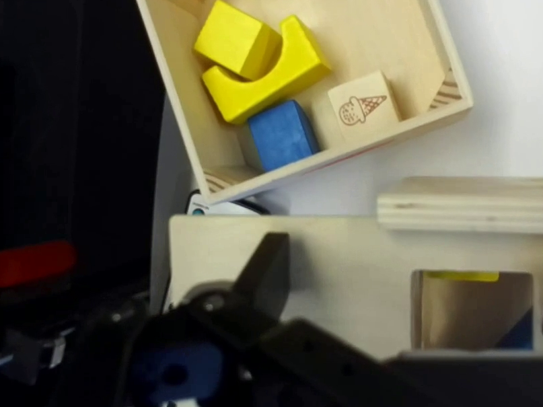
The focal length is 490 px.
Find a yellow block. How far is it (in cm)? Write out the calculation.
Location: (236, 42)
Opposite edges: (225, 67), (251, 16)
Apparent size = sqrt((251 - 225)^2 + (67 - 16)^2) = 57 px
Physical size: about 2.9 cm
Depth = focal length * physical size / apparent size = 490 * 2.9 / 57 = 24.9 cm
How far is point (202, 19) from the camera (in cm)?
28.9
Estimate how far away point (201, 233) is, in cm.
16.1
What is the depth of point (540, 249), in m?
0.133
